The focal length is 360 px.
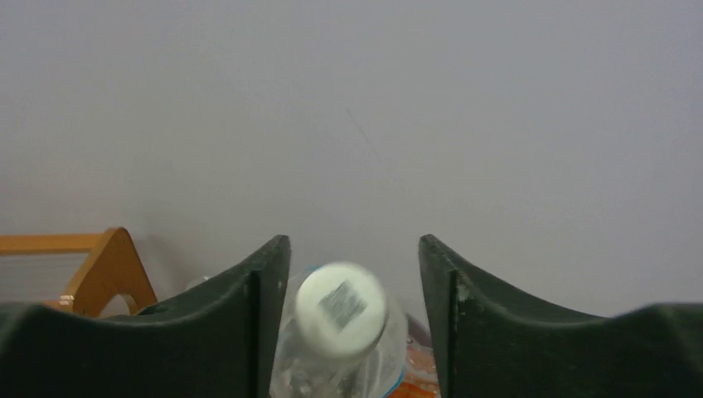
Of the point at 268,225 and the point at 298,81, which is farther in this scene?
the point at 268,225

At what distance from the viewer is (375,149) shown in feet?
1.060

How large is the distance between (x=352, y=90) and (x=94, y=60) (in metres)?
0.205

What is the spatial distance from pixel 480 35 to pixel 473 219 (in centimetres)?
18.2

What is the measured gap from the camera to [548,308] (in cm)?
7.5

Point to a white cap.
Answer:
[341, 304]

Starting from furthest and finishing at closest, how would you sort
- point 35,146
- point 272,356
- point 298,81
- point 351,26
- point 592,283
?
1. point 592,283
2. point 35,146
3. point 298,81
4. point 351,26
5. point 272,356

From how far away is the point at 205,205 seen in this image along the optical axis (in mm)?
367

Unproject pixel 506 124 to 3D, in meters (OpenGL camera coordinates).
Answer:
(0.128, 0.068, -0.308)

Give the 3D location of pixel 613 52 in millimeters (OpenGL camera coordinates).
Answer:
(199, 118, -275)

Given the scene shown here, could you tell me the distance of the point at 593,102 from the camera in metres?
0.297

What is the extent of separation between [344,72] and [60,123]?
254 millimetres

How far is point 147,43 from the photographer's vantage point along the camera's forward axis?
0.270 meters

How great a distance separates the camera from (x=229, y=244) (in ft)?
1.319

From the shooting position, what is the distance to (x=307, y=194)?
0.356 m

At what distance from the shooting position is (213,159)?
1.087ft

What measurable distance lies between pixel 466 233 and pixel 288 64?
0.247 meters

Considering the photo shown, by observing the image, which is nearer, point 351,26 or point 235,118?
point 351,26
